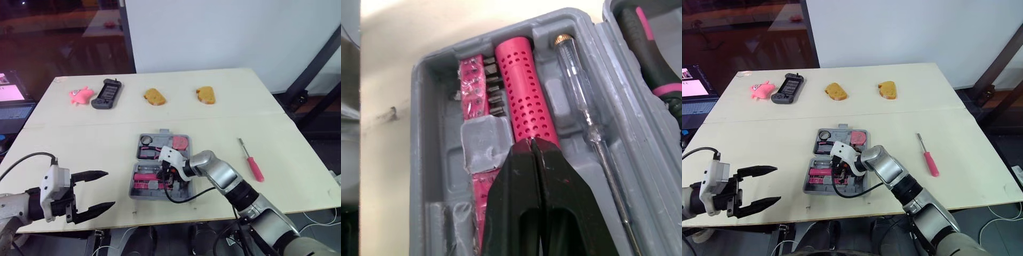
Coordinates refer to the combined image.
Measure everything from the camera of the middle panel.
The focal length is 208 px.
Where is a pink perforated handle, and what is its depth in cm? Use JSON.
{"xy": [525, 98], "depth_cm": 11.2}
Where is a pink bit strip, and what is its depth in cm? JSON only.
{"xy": [475, 96], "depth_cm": 11.9}
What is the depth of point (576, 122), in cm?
10.9
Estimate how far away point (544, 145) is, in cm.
9.0
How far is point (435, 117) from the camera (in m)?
0.129
